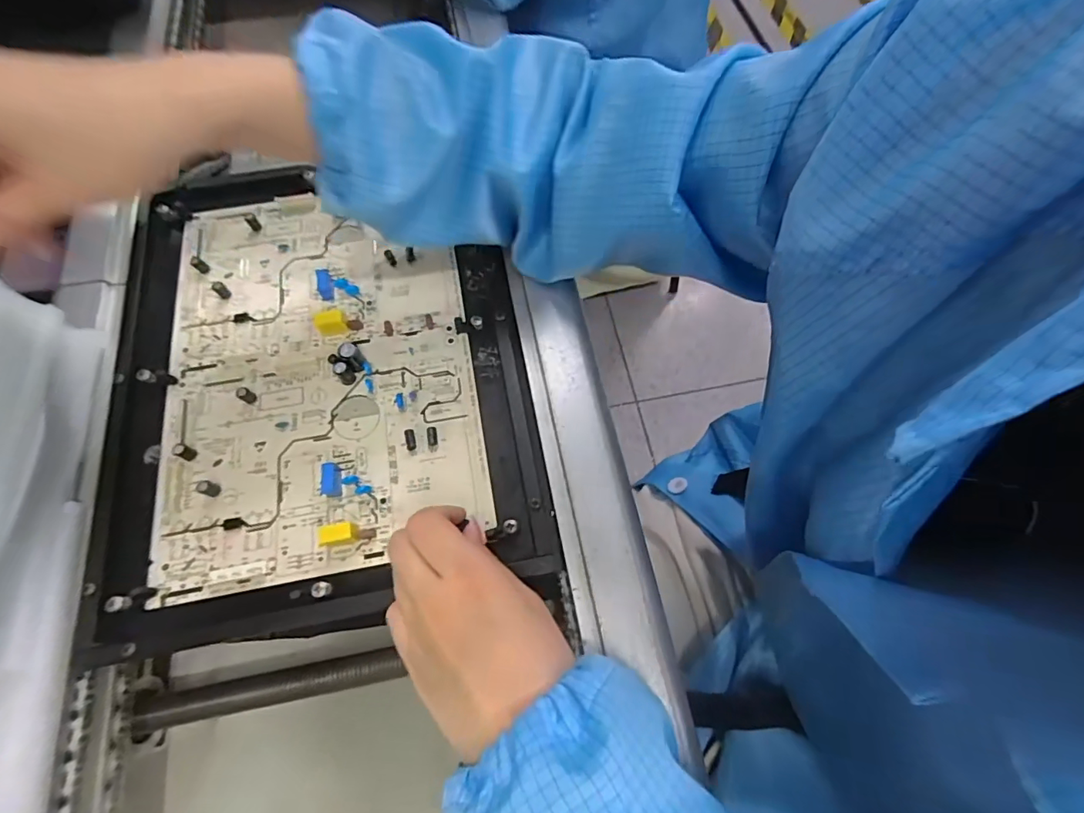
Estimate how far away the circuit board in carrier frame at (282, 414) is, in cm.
33.4
